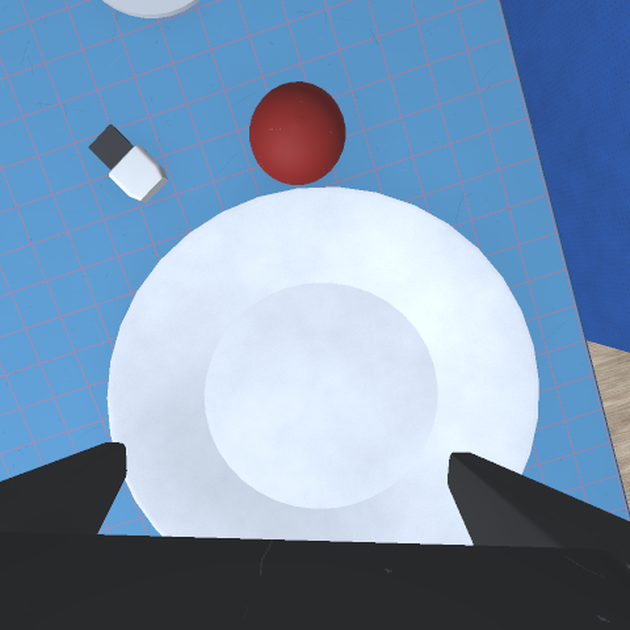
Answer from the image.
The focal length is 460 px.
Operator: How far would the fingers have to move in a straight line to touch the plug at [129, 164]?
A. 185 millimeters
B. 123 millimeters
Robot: A.
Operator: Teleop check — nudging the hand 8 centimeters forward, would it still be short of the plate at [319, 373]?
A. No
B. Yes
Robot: B.
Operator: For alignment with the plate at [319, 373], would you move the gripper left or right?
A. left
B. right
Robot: B.
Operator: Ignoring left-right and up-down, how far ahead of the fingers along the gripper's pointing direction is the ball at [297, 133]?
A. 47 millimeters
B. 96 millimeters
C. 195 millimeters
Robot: B.
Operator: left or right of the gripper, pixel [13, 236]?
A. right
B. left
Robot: B.
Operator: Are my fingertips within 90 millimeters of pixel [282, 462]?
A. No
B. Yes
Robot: A.
